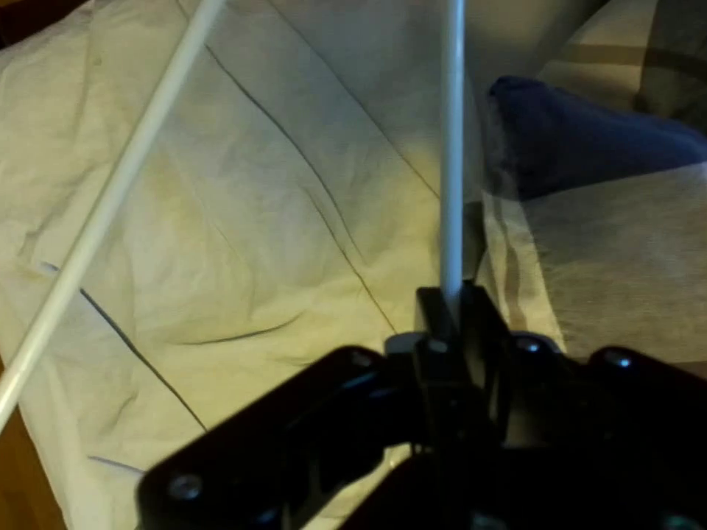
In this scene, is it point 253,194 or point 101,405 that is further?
point 101,405

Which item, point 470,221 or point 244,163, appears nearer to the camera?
point 470,221

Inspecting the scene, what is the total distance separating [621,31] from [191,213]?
267 millimetres

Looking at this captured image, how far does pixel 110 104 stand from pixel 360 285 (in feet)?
0.657

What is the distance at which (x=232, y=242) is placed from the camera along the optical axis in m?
0.357

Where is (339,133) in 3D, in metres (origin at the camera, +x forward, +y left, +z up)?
(0.328, 0.008, 0.080)

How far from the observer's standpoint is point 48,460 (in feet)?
1.417

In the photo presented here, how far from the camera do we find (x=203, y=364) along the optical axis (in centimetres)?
38.3

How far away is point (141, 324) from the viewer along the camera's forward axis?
0.382 meters

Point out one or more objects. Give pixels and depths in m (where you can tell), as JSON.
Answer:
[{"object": "sheet", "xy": [227, 235], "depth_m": 0.356}, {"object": "hanger", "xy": [67, 273]}]

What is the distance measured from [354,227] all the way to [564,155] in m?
0.163

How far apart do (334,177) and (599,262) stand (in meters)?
0.175

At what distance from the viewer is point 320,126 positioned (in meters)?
0.329

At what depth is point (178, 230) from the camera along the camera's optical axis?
361 millimetres

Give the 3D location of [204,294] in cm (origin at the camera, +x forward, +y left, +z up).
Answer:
(36.9, 10.2, -2.0)

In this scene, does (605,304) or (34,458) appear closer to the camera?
(605,304)

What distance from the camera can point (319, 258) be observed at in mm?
349

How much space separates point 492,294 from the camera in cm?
26.5
